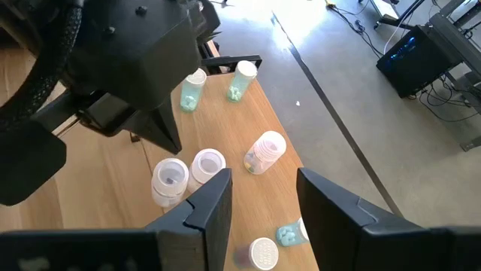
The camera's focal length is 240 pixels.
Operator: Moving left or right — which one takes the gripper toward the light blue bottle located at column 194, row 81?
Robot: left
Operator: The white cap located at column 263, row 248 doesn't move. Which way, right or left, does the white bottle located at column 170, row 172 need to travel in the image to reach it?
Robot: right
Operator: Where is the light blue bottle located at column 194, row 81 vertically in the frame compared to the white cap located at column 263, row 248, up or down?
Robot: up
